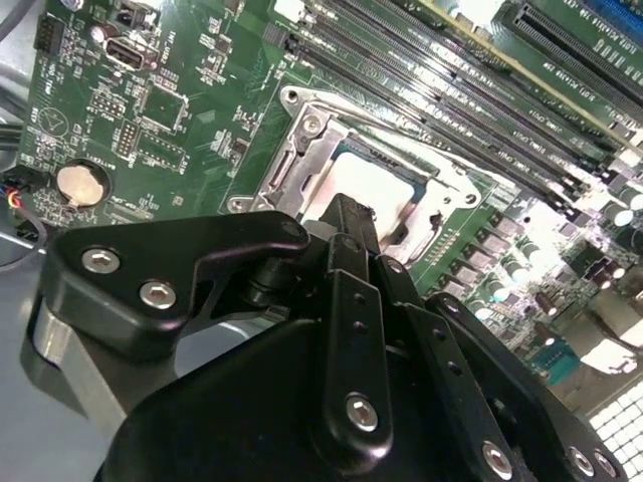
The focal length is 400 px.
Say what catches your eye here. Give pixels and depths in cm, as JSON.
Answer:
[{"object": "cpu", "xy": [380, 185], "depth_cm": 17.7}]

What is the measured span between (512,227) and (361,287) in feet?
0.410

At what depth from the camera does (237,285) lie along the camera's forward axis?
0.107 metres

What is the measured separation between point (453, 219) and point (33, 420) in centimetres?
18.9

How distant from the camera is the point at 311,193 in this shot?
180mm

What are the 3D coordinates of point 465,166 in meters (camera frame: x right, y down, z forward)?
(0.066, -0.033, 0.180)

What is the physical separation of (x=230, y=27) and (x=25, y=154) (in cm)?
11.0

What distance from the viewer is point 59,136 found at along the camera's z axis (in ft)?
0.570

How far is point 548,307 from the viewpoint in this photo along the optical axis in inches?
8.26

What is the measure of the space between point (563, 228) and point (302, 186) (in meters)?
0.132

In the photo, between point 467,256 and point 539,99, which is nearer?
point 539,99

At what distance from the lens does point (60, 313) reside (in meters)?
0.068

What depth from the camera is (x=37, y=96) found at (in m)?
0.166

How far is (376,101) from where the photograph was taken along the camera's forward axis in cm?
16.6

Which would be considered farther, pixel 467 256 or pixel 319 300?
pixel 467 256

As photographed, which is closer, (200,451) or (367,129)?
(200,451)

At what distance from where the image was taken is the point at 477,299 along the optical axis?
0.219 metres

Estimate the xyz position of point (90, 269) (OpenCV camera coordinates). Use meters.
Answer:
(-0.040, 0.005, 0.068)
